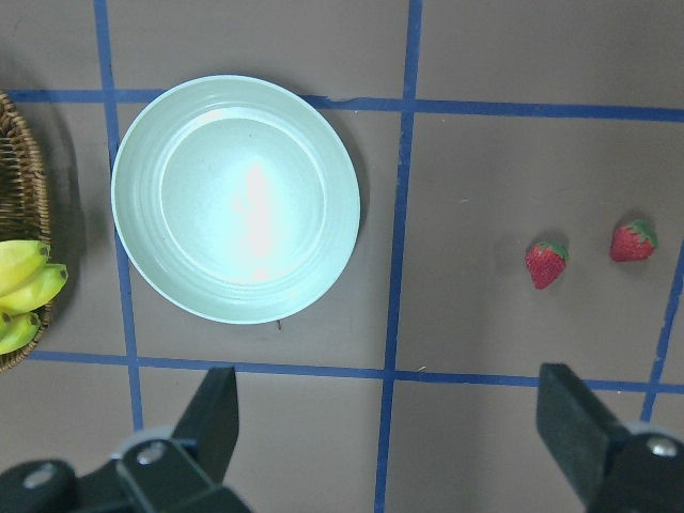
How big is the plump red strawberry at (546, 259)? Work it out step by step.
Real size ≈ 3.4 cm
Opposite edges: (531, 275), (560, 246)
Apparent size = √((560 - 531)² + (275 - 246)²) = 41 px
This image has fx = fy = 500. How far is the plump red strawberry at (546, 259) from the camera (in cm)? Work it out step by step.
Distance from the camera = focal length × real size / apparent size = 500 × 3.4 / 41 = 41.5 cm
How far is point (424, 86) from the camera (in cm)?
38.7
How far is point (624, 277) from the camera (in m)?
0.424
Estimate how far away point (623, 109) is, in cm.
38.5
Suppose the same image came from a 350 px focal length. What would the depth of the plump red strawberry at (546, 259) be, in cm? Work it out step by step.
Distance from the camera = focal length × real size / apparent size = 350 × 3.4 / 41 = 29.0 cm
